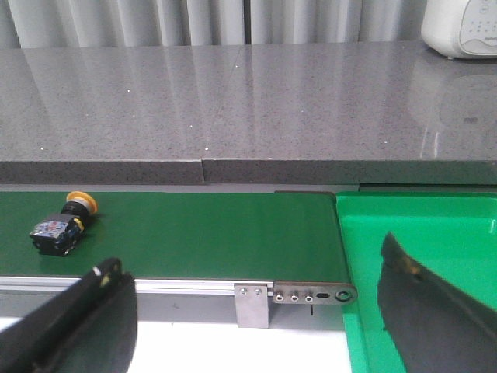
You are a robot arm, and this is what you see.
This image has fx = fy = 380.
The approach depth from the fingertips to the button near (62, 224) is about 279 mm.
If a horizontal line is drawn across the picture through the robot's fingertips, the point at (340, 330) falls below it.
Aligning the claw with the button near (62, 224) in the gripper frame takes 207 mm left and 127 mm down.
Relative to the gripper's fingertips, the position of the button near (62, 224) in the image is higher.
